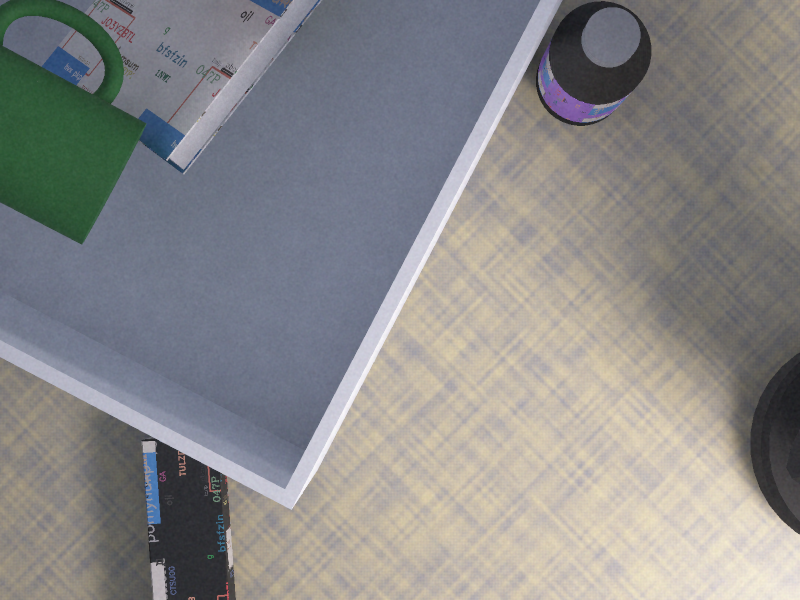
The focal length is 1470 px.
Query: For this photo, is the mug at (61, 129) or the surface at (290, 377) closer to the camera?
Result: The mug at (61, 129)
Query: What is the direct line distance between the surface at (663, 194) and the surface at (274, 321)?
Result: Around 25.6 centimetres
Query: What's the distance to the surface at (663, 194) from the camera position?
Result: Around 92.0 centimetres
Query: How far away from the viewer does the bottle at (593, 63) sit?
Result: Around 80.0 centimetres
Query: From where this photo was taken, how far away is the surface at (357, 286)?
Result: Around 91.5 centimetres
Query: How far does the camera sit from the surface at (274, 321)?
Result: Around 91.5 centimetres
